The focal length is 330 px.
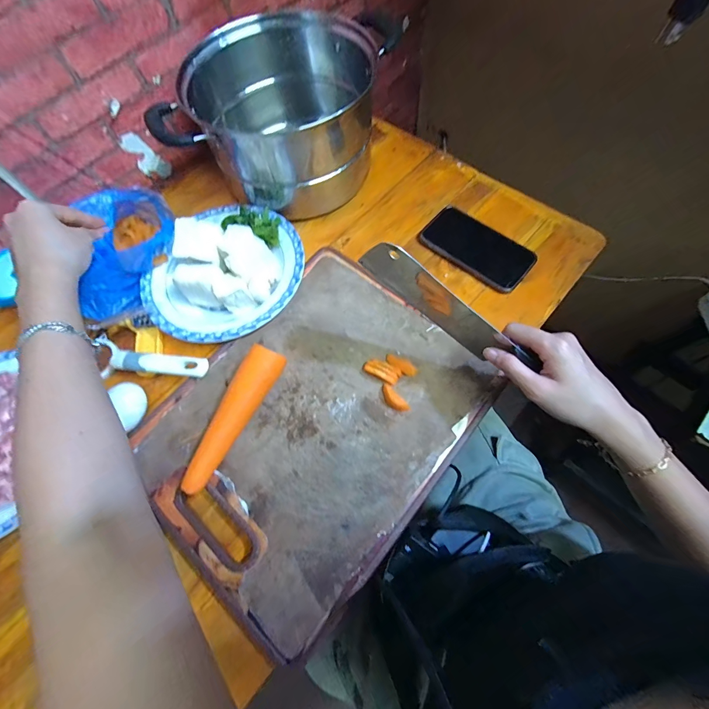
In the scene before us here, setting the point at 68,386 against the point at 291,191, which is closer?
the point at 68,386

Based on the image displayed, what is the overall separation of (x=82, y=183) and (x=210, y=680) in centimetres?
59.0

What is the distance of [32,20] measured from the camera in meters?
0.349

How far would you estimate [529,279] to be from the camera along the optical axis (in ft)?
1.465

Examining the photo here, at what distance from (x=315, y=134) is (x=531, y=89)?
2.218ft

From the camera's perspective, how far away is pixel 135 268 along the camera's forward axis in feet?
1.436

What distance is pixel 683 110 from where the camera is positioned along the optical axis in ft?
1.666

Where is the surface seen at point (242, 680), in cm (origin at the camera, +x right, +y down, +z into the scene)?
(-9.9, 28.7, 29.2)

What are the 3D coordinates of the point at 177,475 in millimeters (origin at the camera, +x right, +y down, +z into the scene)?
(-195, 133, 365)

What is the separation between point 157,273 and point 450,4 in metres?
0.972

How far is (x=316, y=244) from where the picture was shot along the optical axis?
0.498 m

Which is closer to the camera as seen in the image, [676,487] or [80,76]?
[676,487]

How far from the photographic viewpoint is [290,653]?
29.5 centimetres

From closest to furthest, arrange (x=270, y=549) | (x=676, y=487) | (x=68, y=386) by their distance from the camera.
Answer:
1. (x=68, y=386)
2. (x=676, y=487)
3. (x=270, y=549)

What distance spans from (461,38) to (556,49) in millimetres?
282

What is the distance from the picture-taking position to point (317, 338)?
16.26 inches

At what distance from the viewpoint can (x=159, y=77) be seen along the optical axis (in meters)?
0.458

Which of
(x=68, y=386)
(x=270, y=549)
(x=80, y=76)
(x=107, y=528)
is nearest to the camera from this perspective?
(x=107, y=528)

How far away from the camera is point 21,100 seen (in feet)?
1.244

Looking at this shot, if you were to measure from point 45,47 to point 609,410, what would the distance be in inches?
26.92

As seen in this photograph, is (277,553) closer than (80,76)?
Yes

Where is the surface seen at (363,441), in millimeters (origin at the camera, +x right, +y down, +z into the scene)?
(10, 96, 362)

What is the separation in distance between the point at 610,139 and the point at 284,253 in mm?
721
